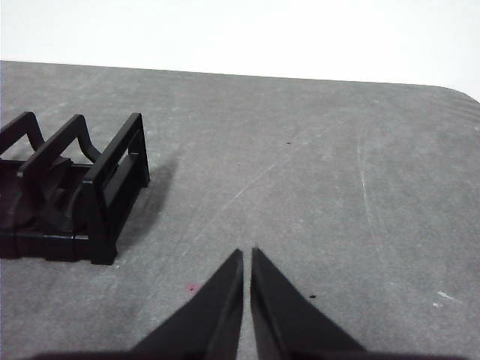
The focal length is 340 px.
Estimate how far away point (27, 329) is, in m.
0.218
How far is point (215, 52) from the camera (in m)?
0.675
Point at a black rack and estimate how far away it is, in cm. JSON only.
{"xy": [69, 211], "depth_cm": 27.6}
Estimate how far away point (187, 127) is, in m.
0.481
